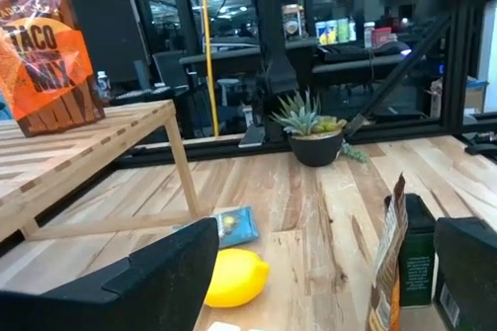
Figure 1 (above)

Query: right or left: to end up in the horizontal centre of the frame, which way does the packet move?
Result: right
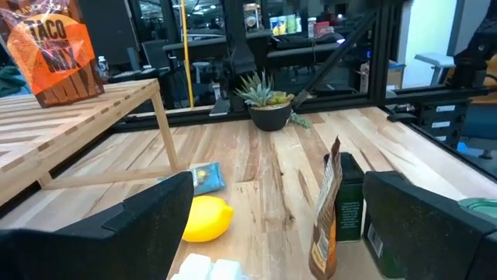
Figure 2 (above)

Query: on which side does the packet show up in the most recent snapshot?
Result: left
